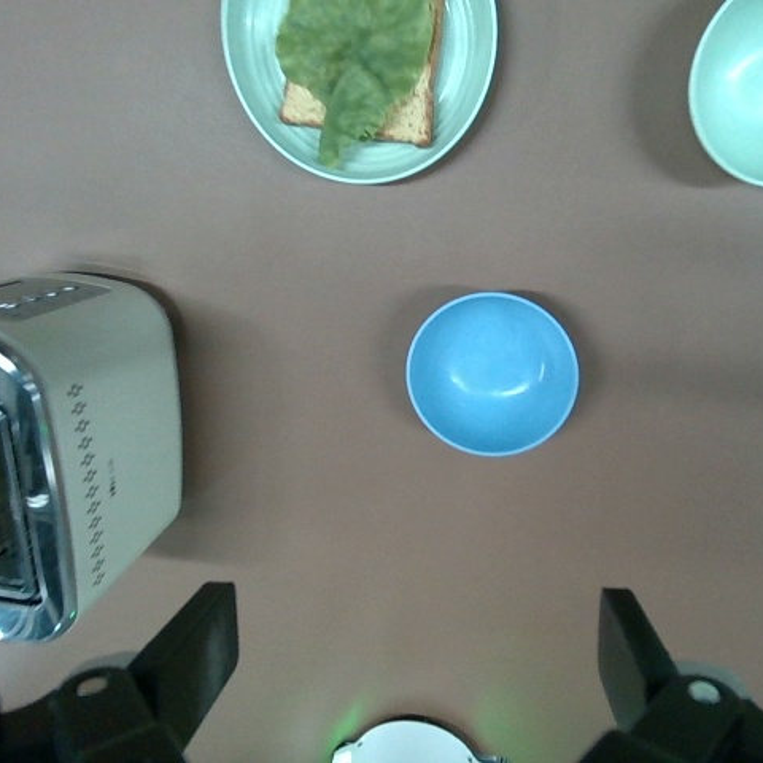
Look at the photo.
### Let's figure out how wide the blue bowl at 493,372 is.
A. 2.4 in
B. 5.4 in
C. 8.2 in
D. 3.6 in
B

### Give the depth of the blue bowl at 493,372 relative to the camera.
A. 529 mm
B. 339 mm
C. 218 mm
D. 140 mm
A

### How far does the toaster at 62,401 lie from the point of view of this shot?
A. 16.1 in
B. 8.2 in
A

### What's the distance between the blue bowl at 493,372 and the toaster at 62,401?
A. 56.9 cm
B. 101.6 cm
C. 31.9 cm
C

